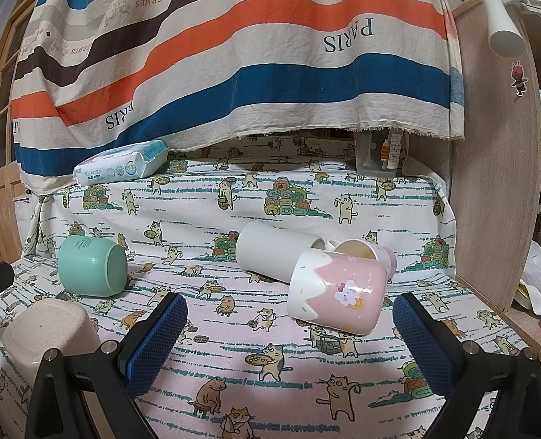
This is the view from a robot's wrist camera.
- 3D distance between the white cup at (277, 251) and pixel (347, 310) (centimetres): 14.2
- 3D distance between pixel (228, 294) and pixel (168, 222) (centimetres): 19.1
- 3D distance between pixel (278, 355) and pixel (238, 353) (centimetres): 4.1
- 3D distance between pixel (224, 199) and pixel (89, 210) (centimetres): 31.2
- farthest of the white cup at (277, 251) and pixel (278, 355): white cup at (277, 251)
